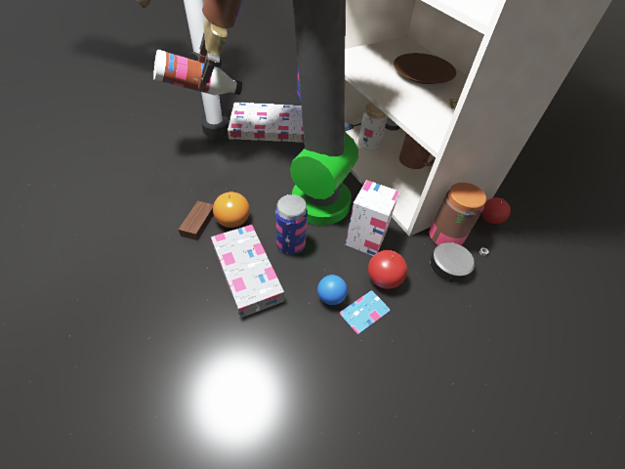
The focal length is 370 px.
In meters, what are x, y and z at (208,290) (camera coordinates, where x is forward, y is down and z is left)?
(0.726, 0.110, 0.204)

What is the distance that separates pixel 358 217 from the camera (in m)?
0.738

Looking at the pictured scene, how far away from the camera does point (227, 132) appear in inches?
41.14

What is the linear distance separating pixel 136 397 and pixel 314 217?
1.568 ft

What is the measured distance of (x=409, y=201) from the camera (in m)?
0.903

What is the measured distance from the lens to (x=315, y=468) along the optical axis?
0.547 m

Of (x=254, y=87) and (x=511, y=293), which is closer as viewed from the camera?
(x=511, y=293)

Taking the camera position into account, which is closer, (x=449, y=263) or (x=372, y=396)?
(x=372, y=396)

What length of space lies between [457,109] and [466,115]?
25 millimetres

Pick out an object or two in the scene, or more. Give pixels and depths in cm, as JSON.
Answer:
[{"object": "box", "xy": [247, 271], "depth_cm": 71.6}, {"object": "book", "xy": [266, 122], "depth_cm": 105.0}, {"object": "ball", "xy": [332, 289], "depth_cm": 68.2}, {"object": "bottle", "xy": [191, 74], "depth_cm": 77.5}]

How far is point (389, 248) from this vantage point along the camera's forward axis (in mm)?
820

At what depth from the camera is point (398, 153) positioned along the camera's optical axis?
1.021 meters

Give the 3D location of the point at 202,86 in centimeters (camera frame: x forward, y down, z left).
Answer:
(78.6, -31.4, 23.3)

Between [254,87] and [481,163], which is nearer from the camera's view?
[481,163]

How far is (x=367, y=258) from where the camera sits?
799 mm

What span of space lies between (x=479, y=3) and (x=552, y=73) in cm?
20.7

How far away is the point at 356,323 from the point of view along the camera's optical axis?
27.49 inches

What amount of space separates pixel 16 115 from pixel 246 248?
0.848 metres
